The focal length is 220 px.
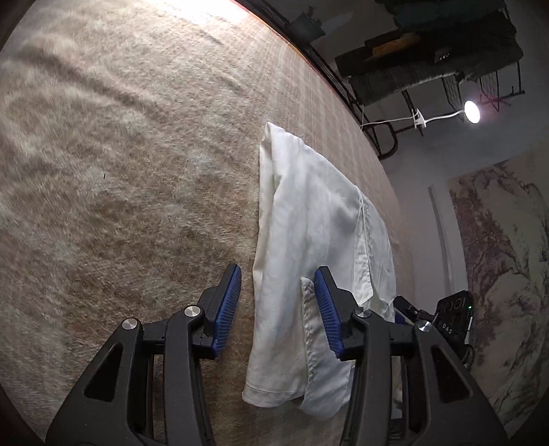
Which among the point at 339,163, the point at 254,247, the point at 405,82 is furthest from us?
the point at 405,82

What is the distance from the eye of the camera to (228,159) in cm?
15.2

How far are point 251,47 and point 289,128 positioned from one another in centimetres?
14.3

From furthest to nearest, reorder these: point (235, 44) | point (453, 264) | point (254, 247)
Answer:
point (453, 264) > point (235, 44) > point (254, 247)

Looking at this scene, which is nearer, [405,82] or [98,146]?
[98,146]

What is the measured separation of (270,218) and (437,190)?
1.49m

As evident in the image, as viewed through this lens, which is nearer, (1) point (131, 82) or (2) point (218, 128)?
(1) point (131, 82)

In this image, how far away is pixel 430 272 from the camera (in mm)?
1006

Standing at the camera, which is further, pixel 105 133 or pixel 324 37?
pixel 324 37

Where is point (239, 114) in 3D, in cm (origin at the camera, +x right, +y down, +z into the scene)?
(-3.2, -9.6, 17.4)

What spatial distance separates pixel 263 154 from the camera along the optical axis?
177 millimetres

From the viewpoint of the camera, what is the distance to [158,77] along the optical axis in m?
0.12

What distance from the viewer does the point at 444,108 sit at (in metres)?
1.12

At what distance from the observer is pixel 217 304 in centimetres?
8.9

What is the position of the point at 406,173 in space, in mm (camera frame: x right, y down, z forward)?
(997, -371, 1374)

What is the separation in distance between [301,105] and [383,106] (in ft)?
4.98

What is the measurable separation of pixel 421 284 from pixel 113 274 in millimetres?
1382

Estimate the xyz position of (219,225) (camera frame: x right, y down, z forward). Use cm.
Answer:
(-3.5, 0.2, 13.4)

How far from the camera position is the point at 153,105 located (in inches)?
4.48

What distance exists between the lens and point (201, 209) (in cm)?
12.7

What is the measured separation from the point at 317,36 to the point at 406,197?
1.18 m

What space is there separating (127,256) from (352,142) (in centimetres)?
42.5

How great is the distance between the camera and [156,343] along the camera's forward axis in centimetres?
6.6
